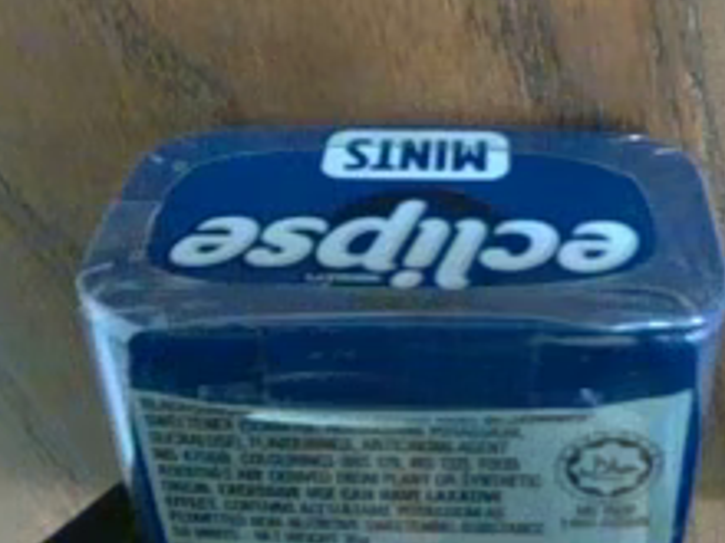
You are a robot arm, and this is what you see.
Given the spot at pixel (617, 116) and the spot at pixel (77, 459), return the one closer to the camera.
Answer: the spot at pixel (617, 116)
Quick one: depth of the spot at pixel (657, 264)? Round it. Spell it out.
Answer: seven centimetres
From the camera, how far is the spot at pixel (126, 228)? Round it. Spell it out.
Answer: seven centimetres
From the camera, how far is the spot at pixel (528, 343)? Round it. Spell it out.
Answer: seven centimetres
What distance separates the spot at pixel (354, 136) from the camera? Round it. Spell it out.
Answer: eight centimetres
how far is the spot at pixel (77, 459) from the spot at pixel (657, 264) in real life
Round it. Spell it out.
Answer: six centimetres
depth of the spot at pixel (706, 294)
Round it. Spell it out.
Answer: seven centimetres
